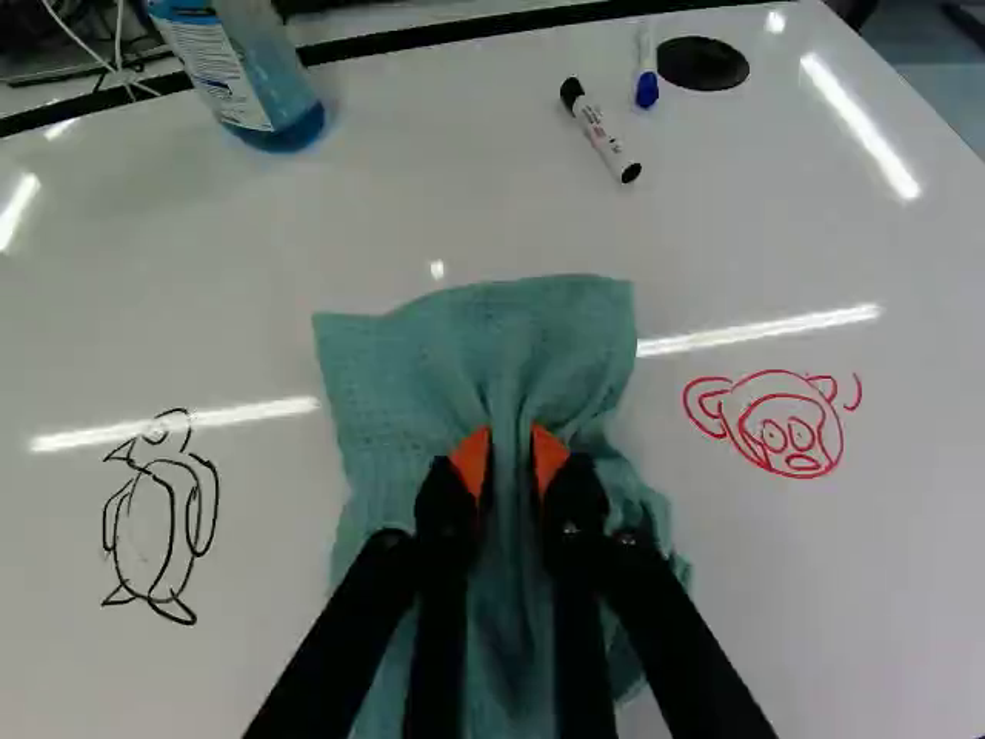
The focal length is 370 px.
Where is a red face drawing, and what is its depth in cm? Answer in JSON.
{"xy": [788, 433], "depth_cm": 20.8}
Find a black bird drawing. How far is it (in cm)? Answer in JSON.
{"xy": [148, 531], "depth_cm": 20.0}
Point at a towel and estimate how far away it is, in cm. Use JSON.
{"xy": [464, 341], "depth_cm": 20.8}
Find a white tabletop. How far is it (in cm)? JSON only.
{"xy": [847, 602], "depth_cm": 17.5}
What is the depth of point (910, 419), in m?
0.208
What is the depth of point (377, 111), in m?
0.329
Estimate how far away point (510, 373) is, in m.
0.192
